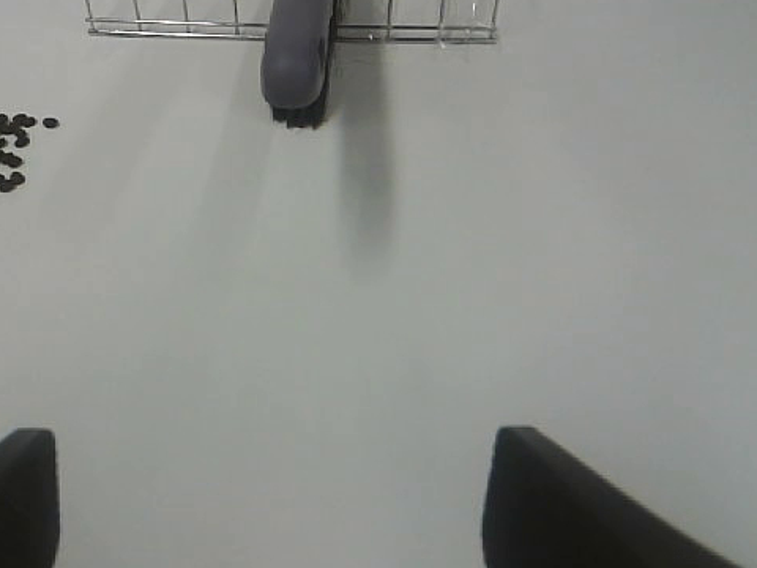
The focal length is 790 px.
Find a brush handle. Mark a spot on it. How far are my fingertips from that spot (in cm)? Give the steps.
Where the fingertips would meet: at (271, 484), depth ≈ 12.0 cm
Brush handle: at (295, 52), depth ≈ 34.4 cm
Forward = object depth - fingertip depth = 34.4 - 12.0 = 22.4 cm
Right of the fingertips ≈ 1.1 cm
Down from the fingertips ≈ -13.0 cm
Distance = √(forward² + right² + down²) = √(22.4² + 1.1² + (-13.0)²) = 25.9 cm
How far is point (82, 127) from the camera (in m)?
0.53
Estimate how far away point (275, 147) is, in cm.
50.5
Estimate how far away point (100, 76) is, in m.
0.56
